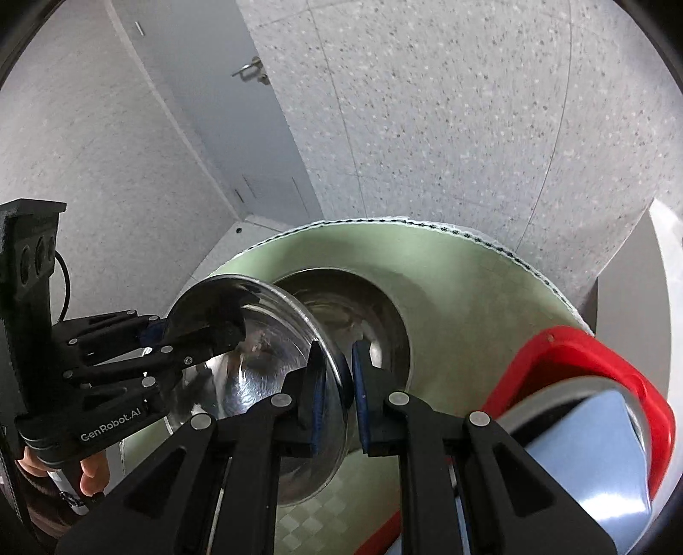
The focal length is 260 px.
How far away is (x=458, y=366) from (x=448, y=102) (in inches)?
23.64

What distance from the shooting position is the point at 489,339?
0.192 m

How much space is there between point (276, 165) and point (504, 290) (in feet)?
3.916

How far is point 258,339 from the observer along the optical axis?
0.519 ft

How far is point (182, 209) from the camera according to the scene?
1352 mm

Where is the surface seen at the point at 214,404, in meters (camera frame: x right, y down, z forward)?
(-0.082, 0.083, 0.149)

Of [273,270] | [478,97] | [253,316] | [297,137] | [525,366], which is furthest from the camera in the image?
[297,137]

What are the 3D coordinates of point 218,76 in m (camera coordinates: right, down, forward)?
(-0.495, -0.857, 0.780)

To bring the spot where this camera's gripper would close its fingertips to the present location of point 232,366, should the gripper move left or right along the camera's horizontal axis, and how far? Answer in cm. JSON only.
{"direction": "left", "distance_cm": 6.9}

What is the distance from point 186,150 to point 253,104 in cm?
62.0

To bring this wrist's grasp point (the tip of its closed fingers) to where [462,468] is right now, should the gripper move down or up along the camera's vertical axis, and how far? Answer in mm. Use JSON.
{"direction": "down", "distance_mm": 21}

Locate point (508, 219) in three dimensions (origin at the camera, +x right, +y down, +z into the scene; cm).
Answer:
(51.3, -18.1, 65.2)

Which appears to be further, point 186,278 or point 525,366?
point 186,278

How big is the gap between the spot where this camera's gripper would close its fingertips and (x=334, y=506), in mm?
142

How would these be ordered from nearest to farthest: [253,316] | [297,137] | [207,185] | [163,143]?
[253,316] < [297,137] < [163,143] < [207,185]

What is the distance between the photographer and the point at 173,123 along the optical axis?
41.48 inches

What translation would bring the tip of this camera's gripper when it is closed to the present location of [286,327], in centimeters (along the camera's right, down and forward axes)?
(-3.0, -0.9, 2.0)

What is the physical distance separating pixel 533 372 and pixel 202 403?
8.13 inches

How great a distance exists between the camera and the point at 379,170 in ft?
2.604

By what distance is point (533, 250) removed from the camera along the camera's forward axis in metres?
0.669

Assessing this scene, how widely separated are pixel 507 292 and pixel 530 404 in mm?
137

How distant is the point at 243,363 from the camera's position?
0.159 meters

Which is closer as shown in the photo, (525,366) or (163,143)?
(525,366)

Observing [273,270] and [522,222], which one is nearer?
[273,270]

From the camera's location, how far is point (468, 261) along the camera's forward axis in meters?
0.232

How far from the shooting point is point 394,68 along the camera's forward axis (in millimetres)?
474

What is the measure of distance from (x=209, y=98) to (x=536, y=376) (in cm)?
140.8
